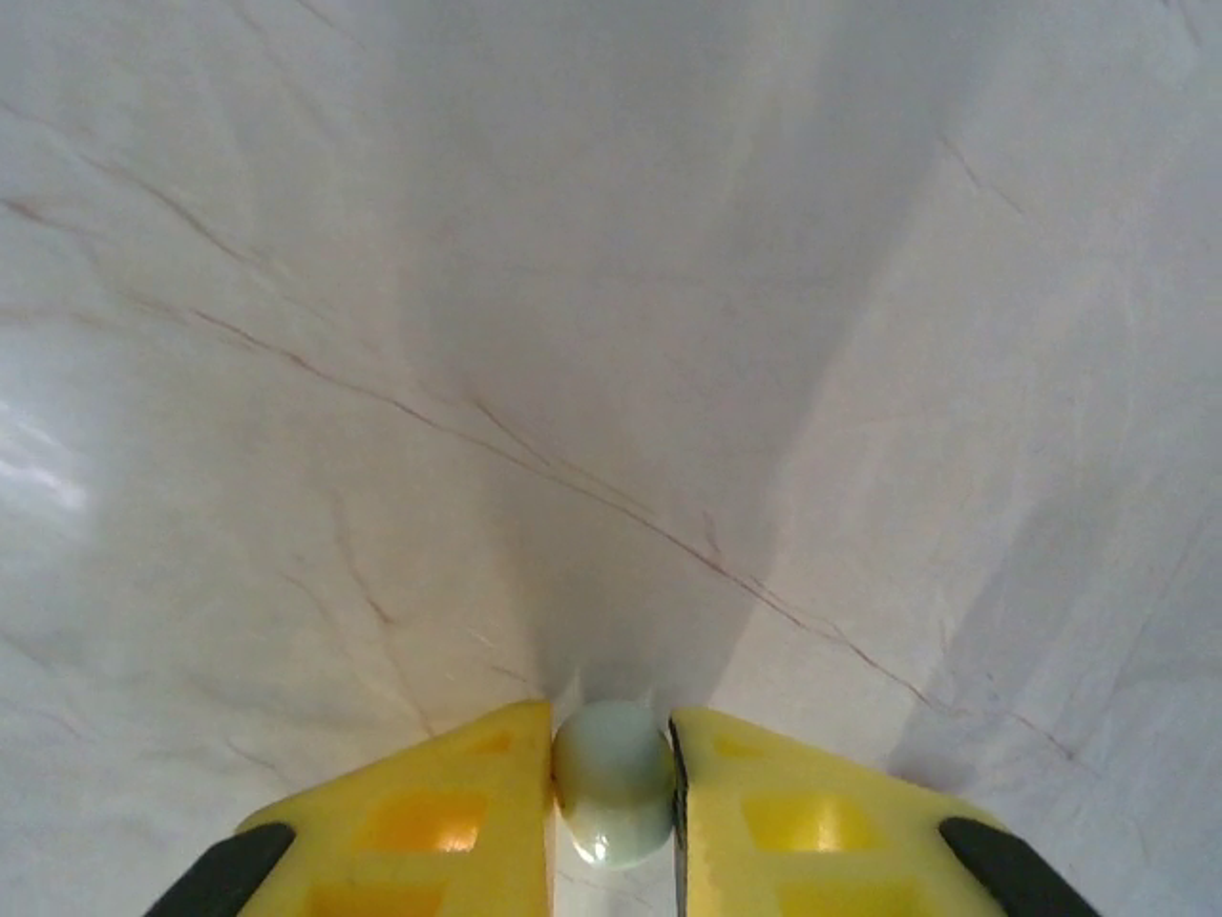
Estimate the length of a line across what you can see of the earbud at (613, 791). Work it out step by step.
Actual size: about 1.8 cm
Edge pixels: (613, 702), (613, 866)
Apparent size = 866 - 702 = 164 px
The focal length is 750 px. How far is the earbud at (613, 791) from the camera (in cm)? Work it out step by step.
Depth = focal length * actual size / apparent size = 750 * 1.8 / 164 = 8.2 cm
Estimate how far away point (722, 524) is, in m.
0.091
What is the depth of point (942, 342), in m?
0.091
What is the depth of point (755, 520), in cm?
9.3
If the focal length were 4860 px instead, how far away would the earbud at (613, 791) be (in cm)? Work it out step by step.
Depth = focal length * actual size / apparent size = 4860 * 1.8 / 164 = 53.3 cm
